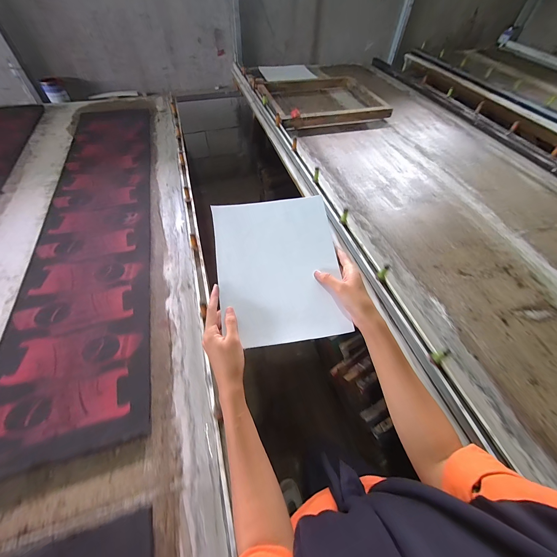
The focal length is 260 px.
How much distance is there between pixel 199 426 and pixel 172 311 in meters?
0.255

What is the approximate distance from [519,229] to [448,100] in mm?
847

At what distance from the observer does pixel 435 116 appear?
1.145 meters

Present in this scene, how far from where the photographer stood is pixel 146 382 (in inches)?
19.66

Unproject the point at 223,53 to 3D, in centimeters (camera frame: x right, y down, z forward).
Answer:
(-36.1, -148.1, 168.3)

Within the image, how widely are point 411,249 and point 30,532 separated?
0.883 metres

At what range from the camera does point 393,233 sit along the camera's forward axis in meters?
0.697

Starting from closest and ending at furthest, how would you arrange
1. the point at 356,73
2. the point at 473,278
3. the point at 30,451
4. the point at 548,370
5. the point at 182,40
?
the point at 30,451 → the point at 548,370 → the point at 473,278 → the point at 356,73 → the point at 182,40

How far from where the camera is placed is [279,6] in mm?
1555

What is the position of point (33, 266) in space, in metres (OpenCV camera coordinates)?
(-0.598, -0.028, 0.625)

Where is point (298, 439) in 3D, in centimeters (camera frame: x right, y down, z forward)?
(9.9, 77.9, 123.7)

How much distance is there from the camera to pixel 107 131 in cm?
105.1

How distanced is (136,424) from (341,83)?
1564mm

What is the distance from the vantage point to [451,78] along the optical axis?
1461 millimetres

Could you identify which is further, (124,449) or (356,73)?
(356,73)

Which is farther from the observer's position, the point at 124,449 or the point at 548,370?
the point at 548,370

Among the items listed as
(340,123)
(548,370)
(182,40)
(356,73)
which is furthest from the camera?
(182,40)

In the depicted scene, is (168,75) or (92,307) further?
(168,75)

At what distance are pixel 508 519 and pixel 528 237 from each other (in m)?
0.791

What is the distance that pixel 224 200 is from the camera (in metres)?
2.266

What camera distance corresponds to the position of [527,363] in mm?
502

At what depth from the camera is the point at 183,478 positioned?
0.422 m

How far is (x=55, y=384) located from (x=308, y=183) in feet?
2.529
